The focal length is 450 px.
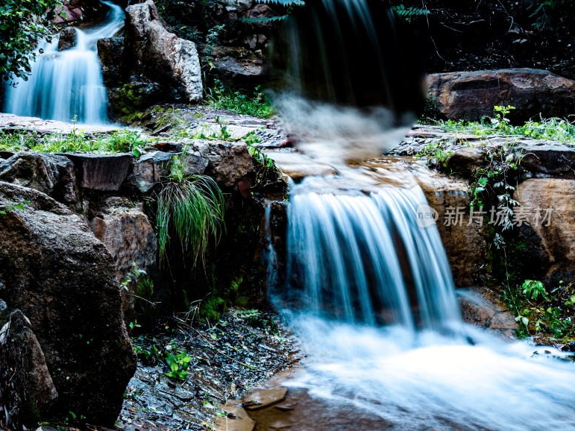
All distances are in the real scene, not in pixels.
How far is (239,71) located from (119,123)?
9.99 feet

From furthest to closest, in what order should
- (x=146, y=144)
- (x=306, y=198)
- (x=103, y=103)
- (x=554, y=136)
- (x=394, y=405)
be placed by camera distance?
(x=103, y=103), (x=554, y=136), (x=306, y=198), (x=146, y=144), (x=394, y=405)

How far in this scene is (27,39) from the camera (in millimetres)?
6213

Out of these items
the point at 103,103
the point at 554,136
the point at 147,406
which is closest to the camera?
the point at 147,406

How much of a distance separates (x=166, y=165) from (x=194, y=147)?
0.32 m

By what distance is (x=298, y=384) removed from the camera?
3.22 m

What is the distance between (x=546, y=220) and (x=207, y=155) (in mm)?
3765

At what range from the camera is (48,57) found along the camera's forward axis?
794cm

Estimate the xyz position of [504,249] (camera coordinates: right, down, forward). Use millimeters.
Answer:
(2444, 382, 5124)

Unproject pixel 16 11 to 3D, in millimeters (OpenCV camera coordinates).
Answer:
(-3295, -2475, 5466)

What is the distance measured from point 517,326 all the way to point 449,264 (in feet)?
2.92

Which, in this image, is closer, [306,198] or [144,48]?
[306,198]

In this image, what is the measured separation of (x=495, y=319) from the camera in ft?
15.1

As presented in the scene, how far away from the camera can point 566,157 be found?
517 cm

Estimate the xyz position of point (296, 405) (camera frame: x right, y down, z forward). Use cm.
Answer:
(6, 123, 293)

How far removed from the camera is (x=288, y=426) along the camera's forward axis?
2.70 m

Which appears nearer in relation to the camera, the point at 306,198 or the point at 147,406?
the point at 147,406

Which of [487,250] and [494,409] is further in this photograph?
[487,250]

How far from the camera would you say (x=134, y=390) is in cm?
255

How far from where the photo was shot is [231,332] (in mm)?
3691

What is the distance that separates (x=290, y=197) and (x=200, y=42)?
6957 mm

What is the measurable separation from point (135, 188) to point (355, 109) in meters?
7.59

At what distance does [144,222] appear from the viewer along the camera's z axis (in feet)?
10.8
